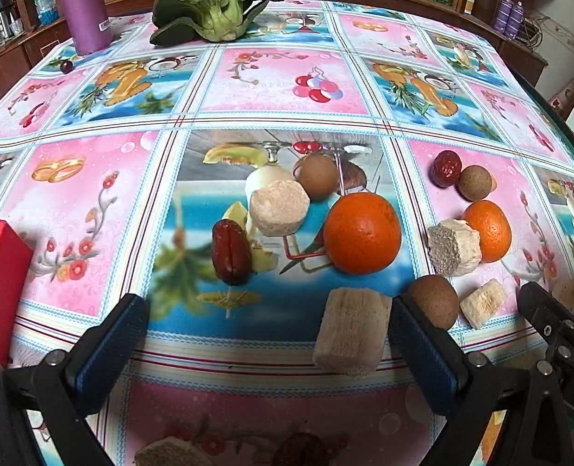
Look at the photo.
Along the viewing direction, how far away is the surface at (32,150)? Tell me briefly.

Approximately 15.8 centimeters.

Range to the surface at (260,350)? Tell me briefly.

About 10.4 centimeters.

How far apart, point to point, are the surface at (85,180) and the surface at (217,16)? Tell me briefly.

21.6 centimeters or so.

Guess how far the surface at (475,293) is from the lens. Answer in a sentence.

The surface at (475,293) sits about 10.5 centimeters away.

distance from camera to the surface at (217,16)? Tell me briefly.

About 22.5 centimeters from the camera.

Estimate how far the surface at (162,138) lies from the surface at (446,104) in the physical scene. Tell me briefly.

Somewhere around 24.6 centimeters.

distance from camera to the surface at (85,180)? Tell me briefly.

Somewhere near 14.3 centimeters.

